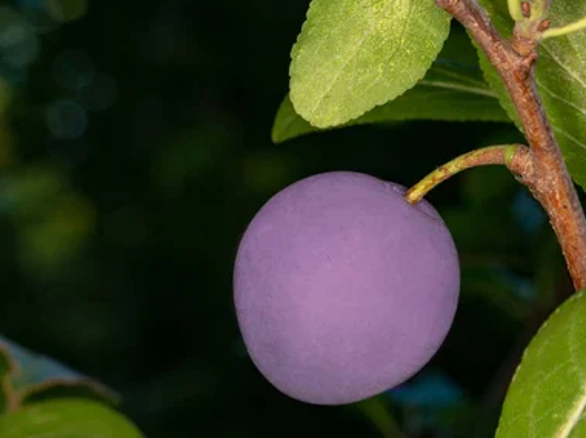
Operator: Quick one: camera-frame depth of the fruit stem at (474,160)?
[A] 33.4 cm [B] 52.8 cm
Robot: A
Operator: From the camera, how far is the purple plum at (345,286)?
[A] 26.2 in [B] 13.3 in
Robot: B
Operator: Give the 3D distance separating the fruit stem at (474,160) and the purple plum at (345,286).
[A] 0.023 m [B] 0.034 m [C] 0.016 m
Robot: B
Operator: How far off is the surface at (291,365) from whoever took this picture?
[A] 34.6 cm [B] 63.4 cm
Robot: A
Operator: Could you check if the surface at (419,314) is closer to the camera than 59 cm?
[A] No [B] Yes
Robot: B
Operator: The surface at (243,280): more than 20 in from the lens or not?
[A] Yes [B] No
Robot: B
